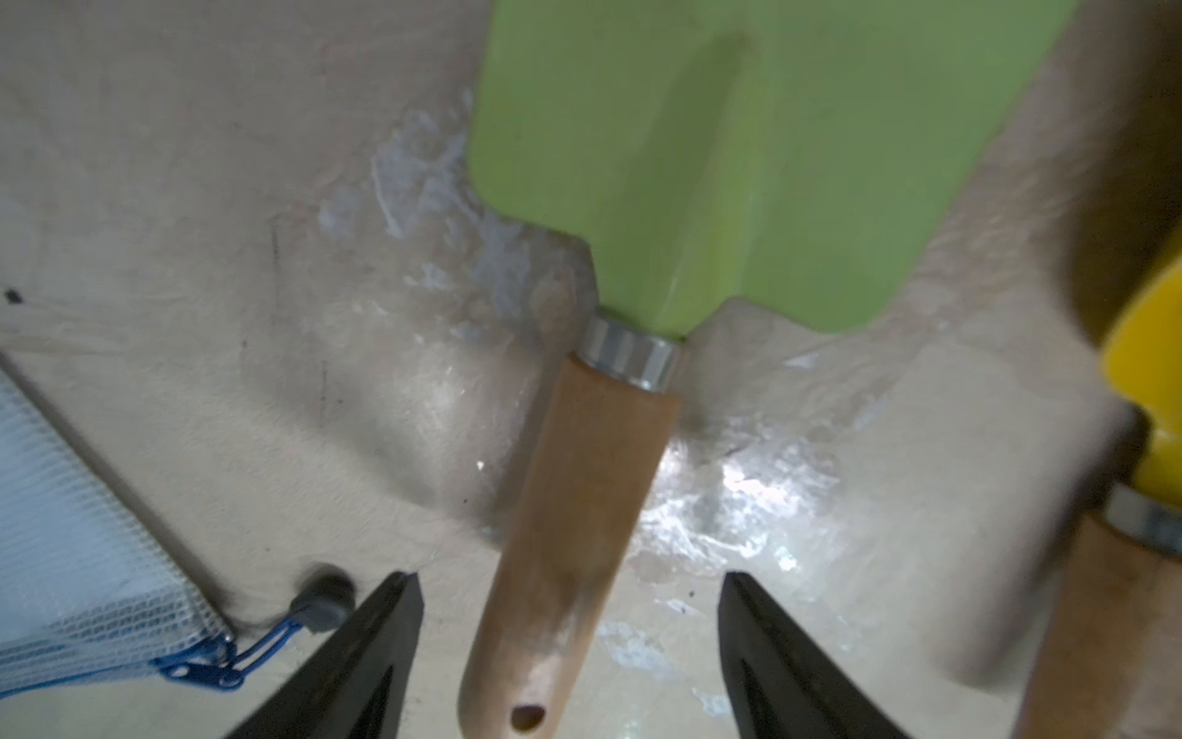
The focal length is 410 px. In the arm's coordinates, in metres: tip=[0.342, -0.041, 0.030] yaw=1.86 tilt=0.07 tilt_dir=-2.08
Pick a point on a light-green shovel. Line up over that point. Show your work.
Light-green shovel: pixel (703, 191)
Where the gripper would land: (573, 559)
Error right in the image ≈ 0.020 m
Error up in the image ≈ 0.082 m
Image right, in the arm's axes = (cos(yaw), sin(yaw)) = (cos(1.86), sin(1.86)) = (-0.285, 0.958)
Image up, in the arm's axes = (-sin(yaw), cos(yaw)) = (-0.958, -0.285)
Move = error right · image right + error up · image up = 0.020 · (-0.285, 0.958) + 0.082 · (-0.958, -0.285) = (-0.084, -0.004) m
New position = tip + move = (0.342, -0.041) + (-0.084, -0.004) = (0.258, -0.045) m
Distance to move = √((-0.084)² + (-0.004)²) = 0.084 m
Lined up already (within 0.02 m)? 0.084 ≥ 0.02, so no
